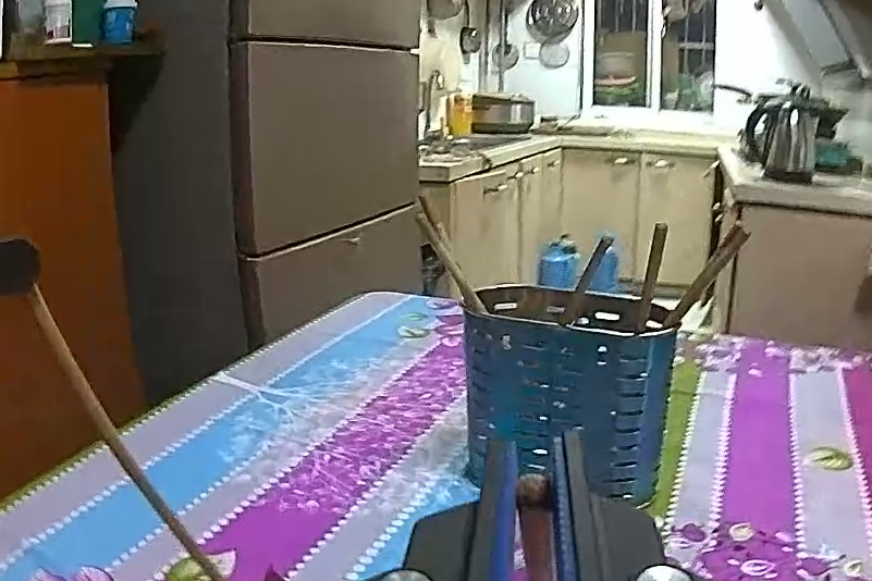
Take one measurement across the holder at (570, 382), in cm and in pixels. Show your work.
True size ≈ 14.2 cm
Edge pixels: (467, 376), (666, 404)
Size in pixels = sqrt((666 - 467)^2 + (404 - 376)^2) = 201 px
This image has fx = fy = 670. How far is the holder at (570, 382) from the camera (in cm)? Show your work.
Distance = focal length * true size / size in pixels = 670 * 14.2 / 201 = 47.3 cm
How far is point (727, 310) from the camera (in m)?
1.846
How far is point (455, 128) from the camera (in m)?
3.104
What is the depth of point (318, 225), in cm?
115.8
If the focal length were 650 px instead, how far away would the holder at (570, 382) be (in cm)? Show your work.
Distance = focal length * true size / size in pixels = 650 * 14.2 / 201 = 45.9 cm
